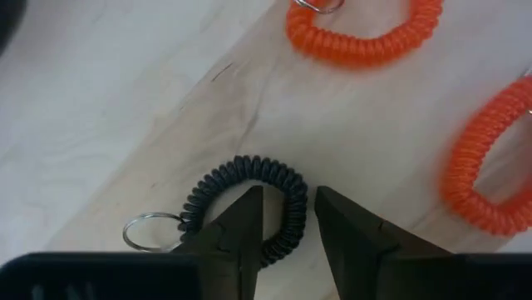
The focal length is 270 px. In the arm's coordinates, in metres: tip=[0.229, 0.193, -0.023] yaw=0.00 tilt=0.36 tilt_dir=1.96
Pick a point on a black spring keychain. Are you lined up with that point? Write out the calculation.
Black spring keychain: at (295, 204)
Going straight down, the gripper lands at: (292, 199)
Error right in the picture ≈ 0.001 m
Error up in the picture ≈ 0.000 m
Picture right, in the arm's axes = (cos(yaw), sin(yaw)) = (cos(0.00), sin(0.00)) = (1.000, 0.000)
Picture up, in the arm's axes = (-sin(yaw), cos(yaw)) = (0.000, 1.000)
Move = error right × picture right + error up × picture up = 0.001 × (1.000, 0.000) + 0.000 × (0.000, 1.000) = (0.001, 0.000) m
Target = tip + move = (0.229, 0.193) + (0.001, 0.000) = (0.230, 0.193) m
Length of the move = √(0.001² + 0.000²) = 0.001 m
Lined up (within 0.02 m)? 0.001 < 0.02, so yes
